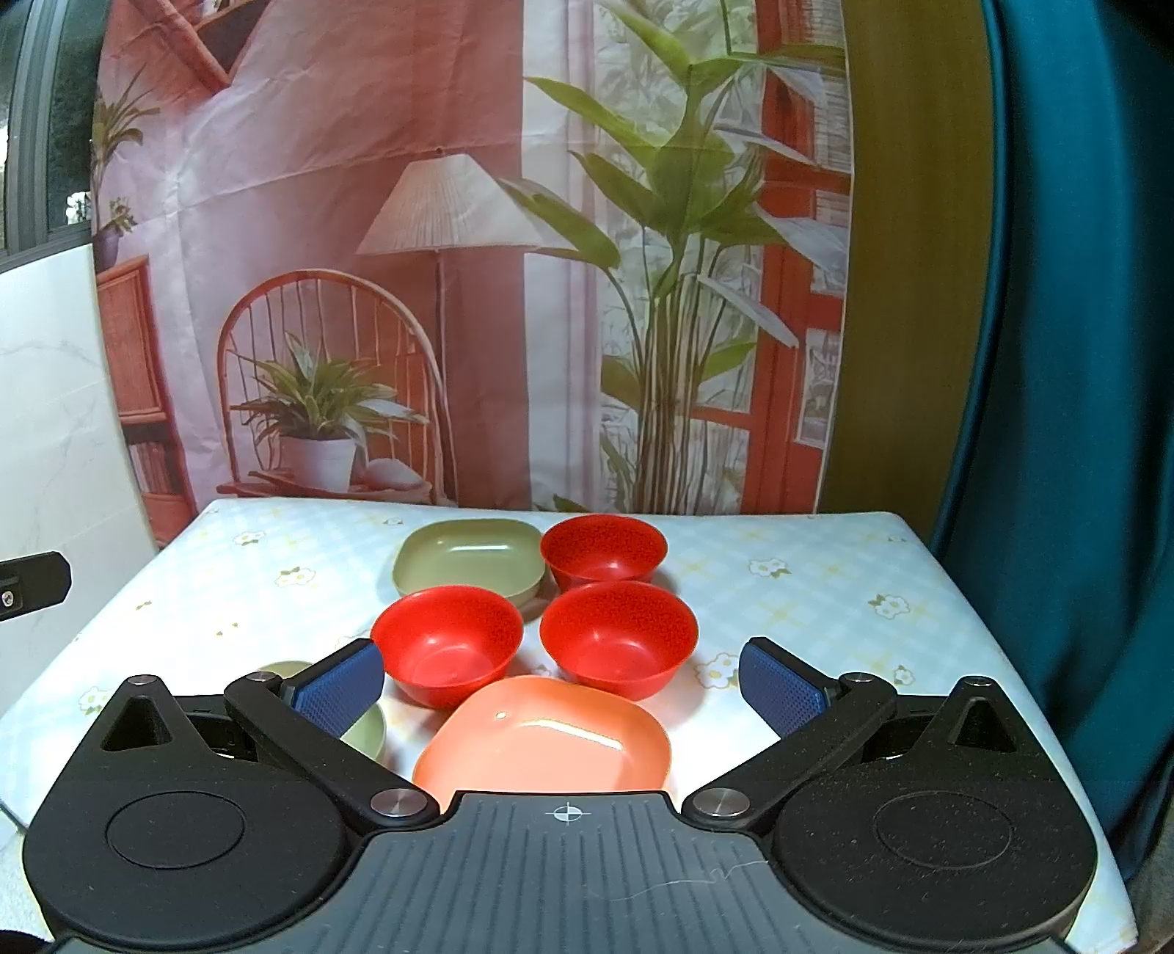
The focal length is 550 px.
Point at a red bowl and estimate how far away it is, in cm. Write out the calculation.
Position in the image: (621, 637)
Edge pixels: (545, 610), (688, 657)
Size in the image = √((688 − 545)² + (657 − 610)²) = 151 px
Actual size ≈ 11.5 cm
Depth = focal length × actual size / size in the image = 550 × 11.5 / 151 = 41.9 cm
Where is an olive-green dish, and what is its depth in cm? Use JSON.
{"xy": [495, 555], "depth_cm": 57.5}
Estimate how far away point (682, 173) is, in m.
0.533
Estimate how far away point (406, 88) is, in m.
0.517
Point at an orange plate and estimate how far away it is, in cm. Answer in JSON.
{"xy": [523, 733], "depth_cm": 36.1}
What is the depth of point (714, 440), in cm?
67.6
